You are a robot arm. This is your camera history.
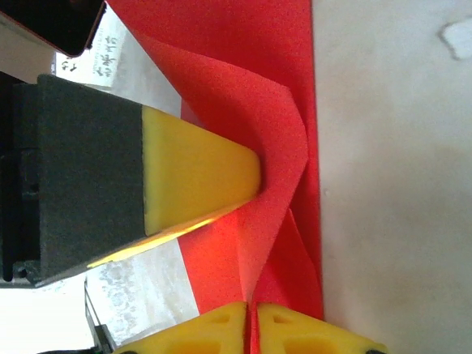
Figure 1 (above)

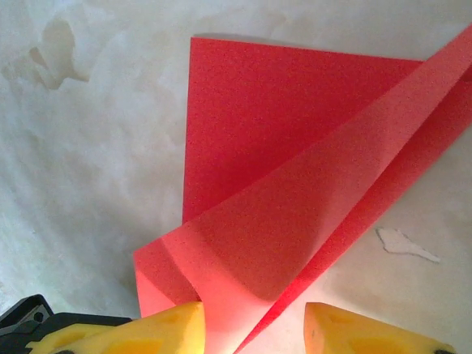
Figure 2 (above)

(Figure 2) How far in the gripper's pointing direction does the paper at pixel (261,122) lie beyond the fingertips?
2.7 centimetres
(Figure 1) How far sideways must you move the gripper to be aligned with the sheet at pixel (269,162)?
Right by 0.5 centimetres
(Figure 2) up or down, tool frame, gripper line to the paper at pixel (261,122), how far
Up by 5.1 centimetres
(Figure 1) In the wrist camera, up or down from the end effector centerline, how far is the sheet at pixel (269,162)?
Up by 3.9 centimetres
